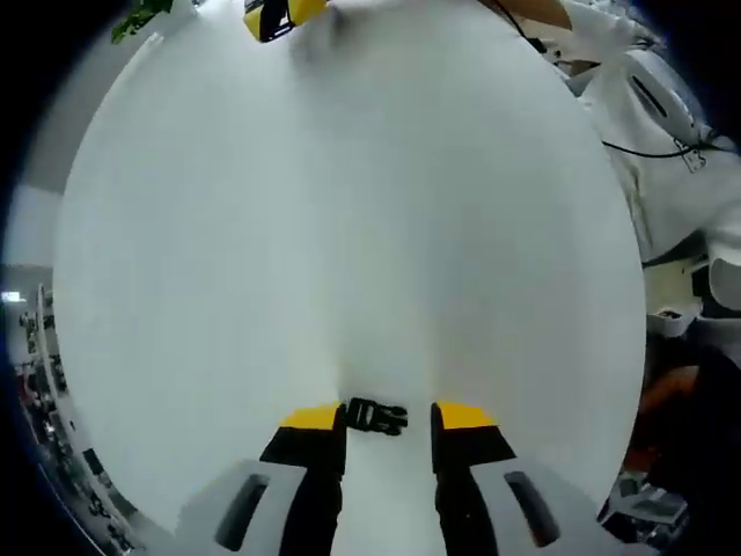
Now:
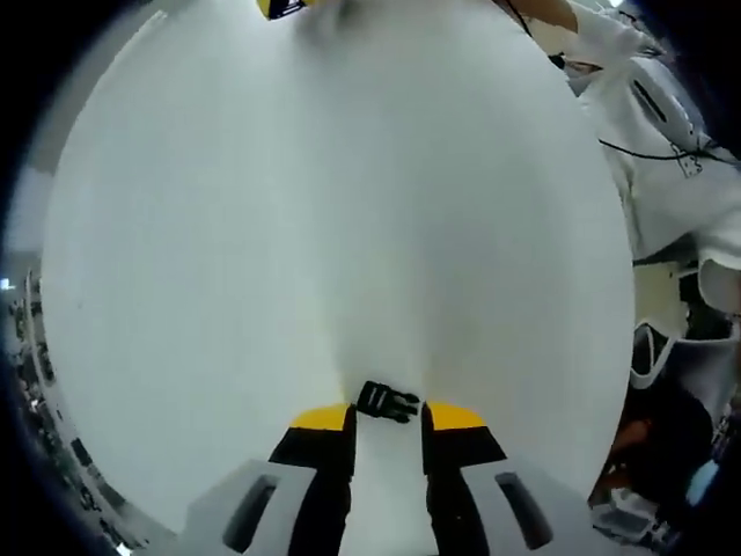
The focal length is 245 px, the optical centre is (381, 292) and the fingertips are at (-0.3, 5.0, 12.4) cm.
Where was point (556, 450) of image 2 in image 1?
[568, 445]
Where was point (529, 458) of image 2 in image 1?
[540, 456]
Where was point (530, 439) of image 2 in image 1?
[543, 437]
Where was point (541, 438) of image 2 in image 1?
[552, 434]
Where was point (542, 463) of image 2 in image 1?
[554, 459]
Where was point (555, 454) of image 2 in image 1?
[567, 449]
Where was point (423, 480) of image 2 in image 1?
[432, 478]
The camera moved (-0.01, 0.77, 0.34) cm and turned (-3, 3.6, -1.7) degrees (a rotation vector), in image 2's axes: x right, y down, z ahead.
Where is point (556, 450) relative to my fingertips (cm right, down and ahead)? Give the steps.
Match in image 1: (568, 445)
Lens distortion: too large to triangulate
Estimated depth ≈ 13.4 cm
Right of the camera ≈ 14.7 cm
Down from the camera ≈ 13.3 cm
From the fingertips = (right, down, depth) − fingertips = (14.7, 13.3, 13.4) − (-0.3, 5.0, 12.4) = (15.0, 8.3, 1.0) cm
Between the fingers? no
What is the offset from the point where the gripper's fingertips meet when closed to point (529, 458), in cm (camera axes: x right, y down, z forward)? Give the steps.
Match in image 1: (540, 456)
Lens distortion: too large to triangulate
Estimated depth ≈ 13.3 cm
Right of the camera ≈ 11.6 cm
Down from the camera ≈ 13.0 cm
From the fingertips = (right, down, depth) − fingertips = (11.6, 13.0, 13.3) − (-0.3, 5.0, 12.4) = (11.9, 8.0, 0.9) cm
Between the fingers? no
